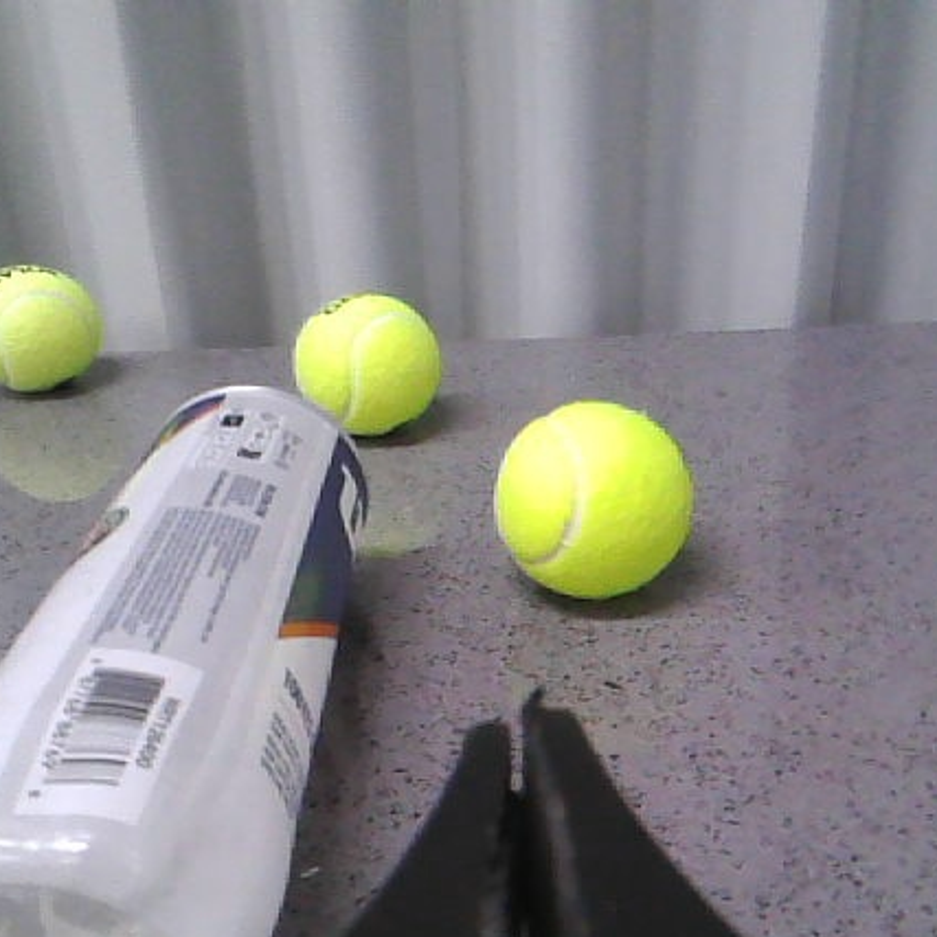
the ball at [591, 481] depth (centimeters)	34.4
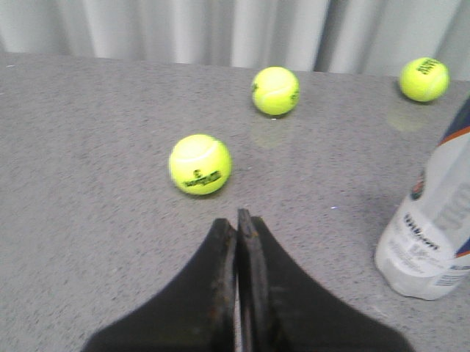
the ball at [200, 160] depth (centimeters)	37.1
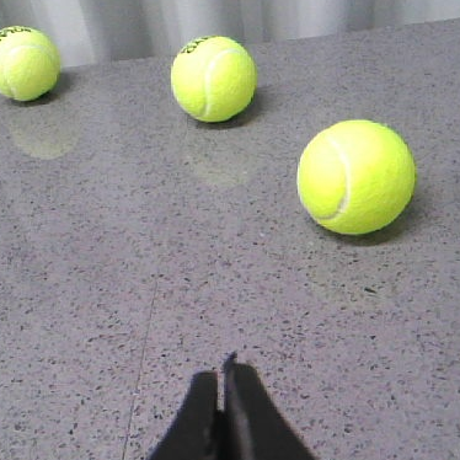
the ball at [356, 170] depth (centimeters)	33.1
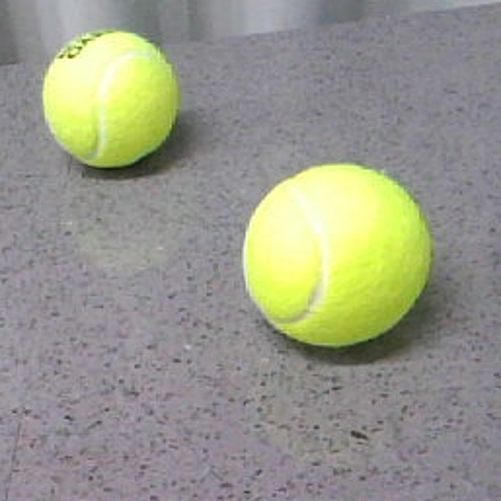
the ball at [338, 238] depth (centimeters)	33.1
